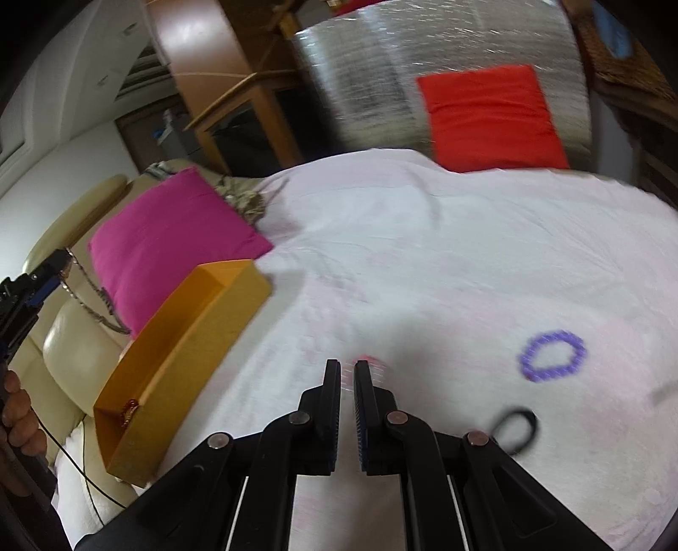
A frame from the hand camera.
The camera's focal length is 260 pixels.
Taking depth into account, what's the distance between the point at [334, 233] and the point at [472, 305]?

roughly 31.4 cm

From where this photo was taken, how far away is the point at [260, 259]?

roughly 51.1 cm

Which one is more in the foreground, the point at [334, 233] or the point at [536, 405]?

the point at [536, 405]

